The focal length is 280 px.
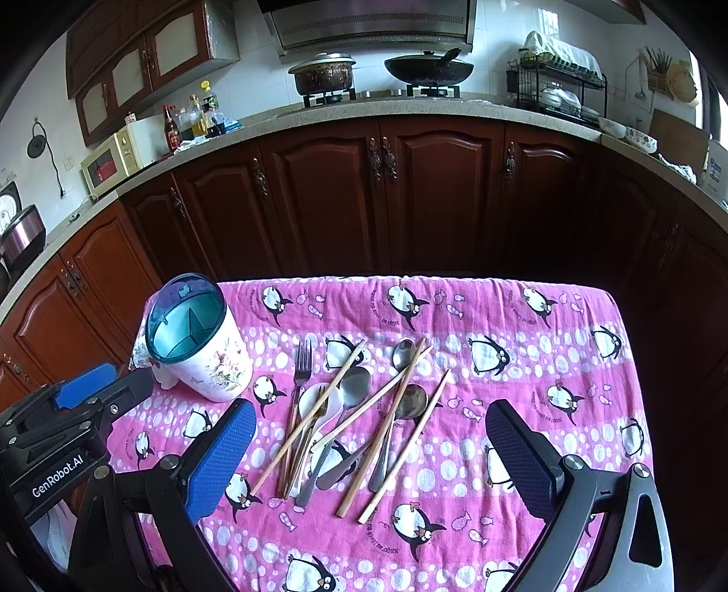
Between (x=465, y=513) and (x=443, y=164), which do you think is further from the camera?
(x=443, y=164)

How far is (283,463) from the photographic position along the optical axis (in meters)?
0.276

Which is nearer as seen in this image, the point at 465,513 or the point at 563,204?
the point at 465,513

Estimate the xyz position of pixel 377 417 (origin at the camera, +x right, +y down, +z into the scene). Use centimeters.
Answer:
(1.2, 10.7, 31.0)

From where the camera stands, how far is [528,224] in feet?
2.873

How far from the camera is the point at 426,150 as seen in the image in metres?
0.743

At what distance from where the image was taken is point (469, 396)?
0.313m

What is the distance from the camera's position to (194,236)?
0.999 metres

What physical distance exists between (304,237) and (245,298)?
0.664 meters

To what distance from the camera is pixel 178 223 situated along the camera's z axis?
95.1cm

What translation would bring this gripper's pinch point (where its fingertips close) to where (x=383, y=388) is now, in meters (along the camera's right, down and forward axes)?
(0.019, 0.040, 0.198)

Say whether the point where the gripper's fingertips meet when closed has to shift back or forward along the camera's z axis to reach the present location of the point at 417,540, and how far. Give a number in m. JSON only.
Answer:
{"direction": "forward", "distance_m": 0.075}

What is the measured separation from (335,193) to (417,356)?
0.736m

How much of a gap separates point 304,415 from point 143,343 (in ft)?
1.085

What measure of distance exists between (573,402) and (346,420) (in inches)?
11.11

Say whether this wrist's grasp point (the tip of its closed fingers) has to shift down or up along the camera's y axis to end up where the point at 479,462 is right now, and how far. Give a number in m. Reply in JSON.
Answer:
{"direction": "down", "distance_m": 0.109}

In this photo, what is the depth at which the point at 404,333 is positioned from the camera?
0.371m

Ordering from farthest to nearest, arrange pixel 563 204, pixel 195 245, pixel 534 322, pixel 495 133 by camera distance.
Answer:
pixel 195 245, pixel 563 204, pixel 495 133, pixel 534 322

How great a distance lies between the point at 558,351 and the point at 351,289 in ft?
0.986

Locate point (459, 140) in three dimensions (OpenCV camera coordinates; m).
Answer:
(0.287, -0.568, 0.703)

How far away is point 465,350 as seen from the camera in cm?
34.6

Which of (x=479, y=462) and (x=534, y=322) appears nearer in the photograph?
(x=479, y=462)

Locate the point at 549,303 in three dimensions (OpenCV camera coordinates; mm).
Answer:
(258, -28, 335)

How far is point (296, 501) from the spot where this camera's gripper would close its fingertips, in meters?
0.203

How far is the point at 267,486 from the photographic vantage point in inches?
10.14

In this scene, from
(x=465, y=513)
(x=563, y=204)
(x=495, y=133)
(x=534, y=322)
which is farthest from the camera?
(x=563, y=204)

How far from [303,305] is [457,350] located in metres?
0.221
